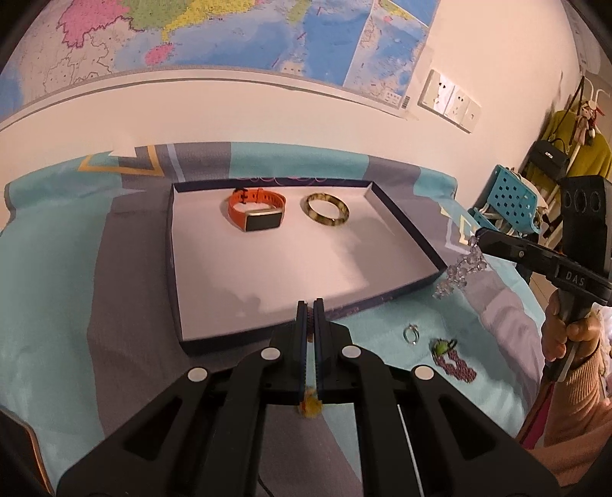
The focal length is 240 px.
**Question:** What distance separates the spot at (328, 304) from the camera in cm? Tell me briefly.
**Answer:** I'd estimate 22 centimeters.

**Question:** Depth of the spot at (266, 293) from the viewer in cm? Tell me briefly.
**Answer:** I'd estimate 20 centimeters.

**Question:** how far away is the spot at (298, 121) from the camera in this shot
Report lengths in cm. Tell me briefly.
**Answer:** The camera is 33 centimeters from the spot at (298, 121).

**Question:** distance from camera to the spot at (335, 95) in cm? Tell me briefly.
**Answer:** 32 centimeters or so.

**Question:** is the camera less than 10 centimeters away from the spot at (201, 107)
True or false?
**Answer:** False.

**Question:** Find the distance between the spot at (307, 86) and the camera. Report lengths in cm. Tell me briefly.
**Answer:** Estimated at 29 centimeters.

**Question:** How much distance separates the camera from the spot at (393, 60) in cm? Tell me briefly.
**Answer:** Its depth is about 29 centimeters.

